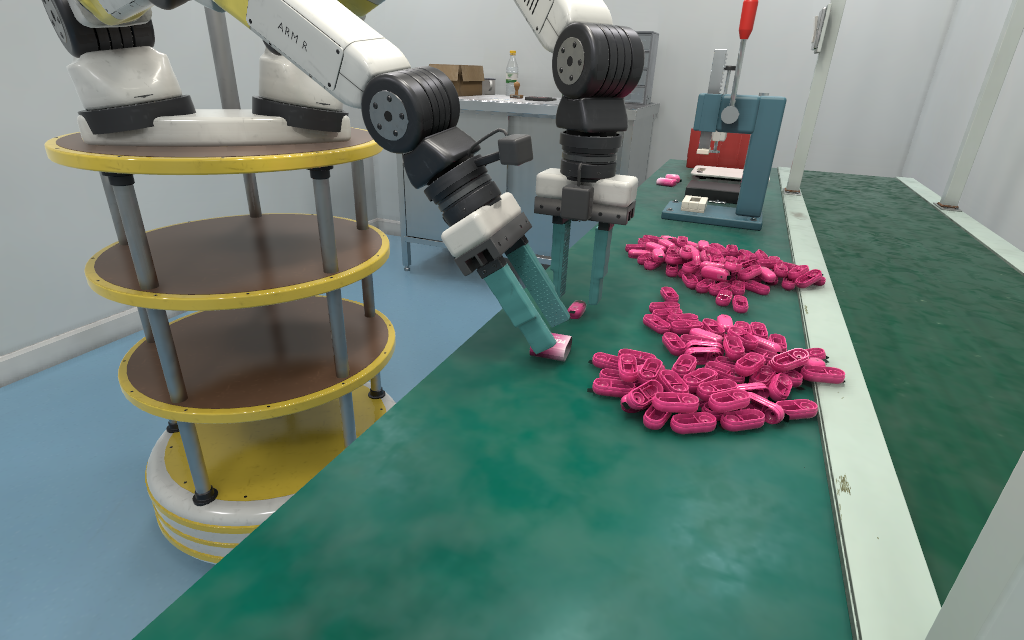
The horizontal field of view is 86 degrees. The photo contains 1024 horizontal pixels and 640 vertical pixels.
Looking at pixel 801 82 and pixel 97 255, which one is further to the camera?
pixel 801 82

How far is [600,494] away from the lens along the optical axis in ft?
1.324

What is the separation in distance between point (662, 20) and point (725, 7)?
278 millimetres

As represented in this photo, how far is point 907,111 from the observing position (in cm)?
235.2

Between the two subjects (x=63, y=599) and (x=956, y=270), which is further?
(x=63, y=599)

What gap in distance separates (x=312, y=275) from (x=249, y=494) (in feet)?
1.656

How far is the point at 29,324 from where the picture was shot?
1901mm

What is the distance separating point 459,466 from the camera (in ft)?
1.401

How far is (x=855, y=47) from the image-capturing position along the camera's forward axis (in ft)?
7.671

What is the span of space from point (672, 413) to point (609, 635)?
0.780ft

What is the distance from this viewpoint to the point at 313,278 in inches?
39.55

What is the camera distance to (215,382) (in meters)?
1.097

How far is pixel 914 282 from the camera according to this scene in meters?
0.847

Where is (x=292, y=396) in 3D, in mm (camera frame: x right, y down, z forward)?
(-427, 149, 1061)

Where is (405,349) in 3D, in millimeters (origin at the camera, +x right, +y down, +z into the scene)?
(-426, 118, 2182)

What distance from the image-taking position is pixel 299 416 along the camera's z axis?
140.8 cm

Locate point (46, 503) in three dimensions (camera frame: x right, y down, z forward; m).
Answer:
(-1.177, 0.464, 1.379)

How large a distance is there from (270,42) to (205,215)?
7.324 feet

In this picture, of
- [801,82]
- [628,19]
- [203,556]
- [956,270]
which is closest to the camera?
[956,270]

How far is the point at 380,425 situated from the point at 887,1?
2.801m

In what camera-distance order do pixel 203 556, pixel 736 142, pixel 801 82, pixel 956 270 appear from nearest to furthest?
pixel 956 270
pixel 203 556
pixel 736 142
pixel 801 82

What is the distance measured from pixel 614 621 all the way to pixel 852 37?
2815 millimetres

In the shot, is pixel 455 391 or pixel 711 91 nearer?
pixel 455 391
